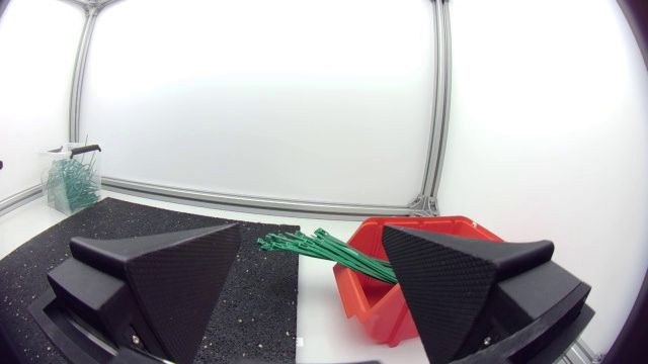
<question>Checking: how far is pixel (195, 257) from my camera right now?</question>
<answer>approximately 6.5 cm</answer>
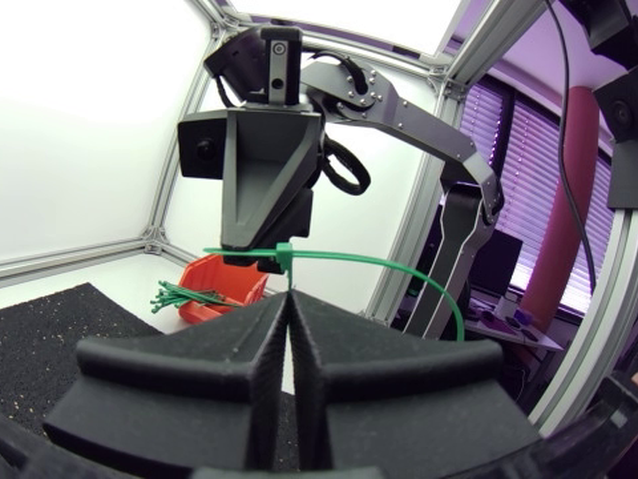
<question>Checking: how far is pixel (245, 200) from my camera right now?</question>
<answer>approximately 12.3 cm</answer>
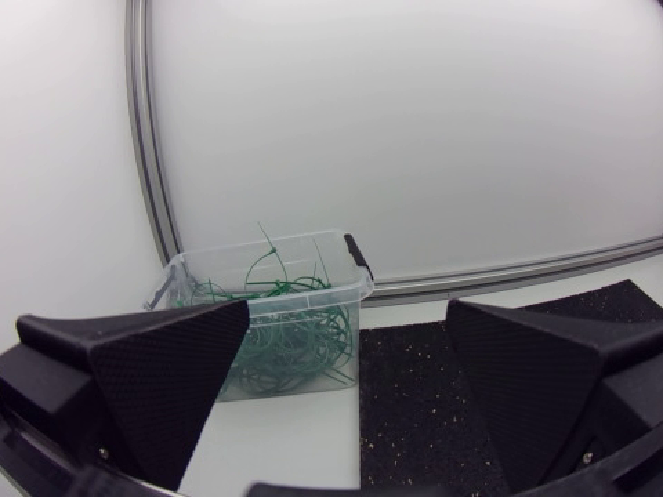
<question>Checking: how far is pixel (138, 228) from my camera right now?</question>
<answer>approximately 51.8 cm</answer>
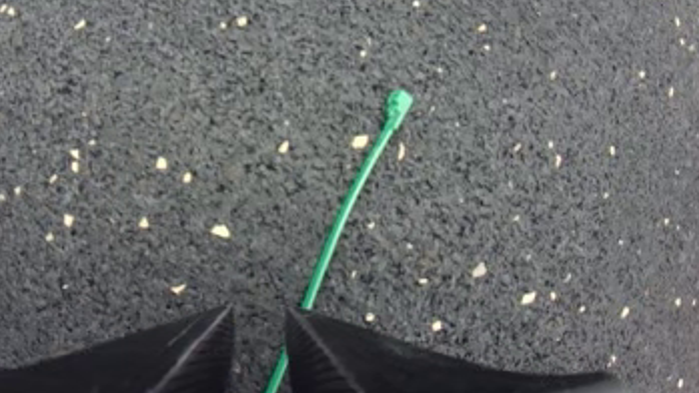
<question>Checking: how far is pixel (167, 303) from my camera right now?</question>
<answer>approximately 15.0 cm</answer>
